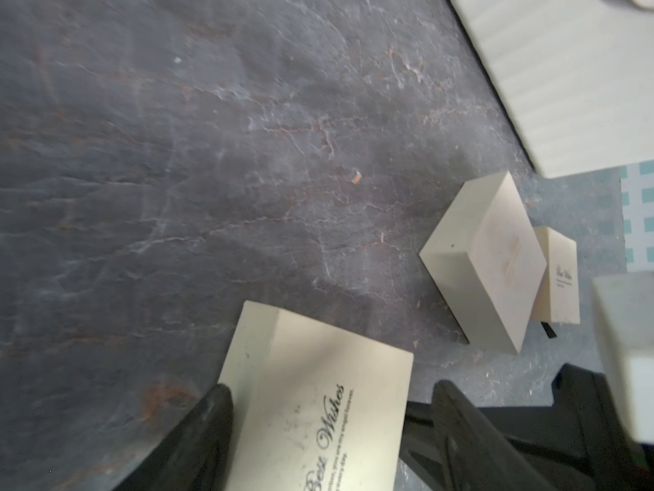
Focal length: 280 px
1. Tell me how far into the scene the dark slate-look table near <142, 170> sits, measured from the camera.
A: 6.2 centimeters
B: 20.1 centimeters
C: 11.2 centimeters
C
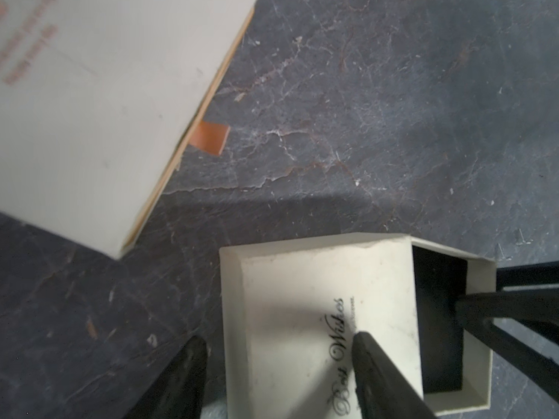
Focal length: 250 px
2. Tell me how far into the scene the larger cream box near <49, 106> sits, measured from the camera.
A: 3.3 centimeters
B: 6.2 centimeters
B
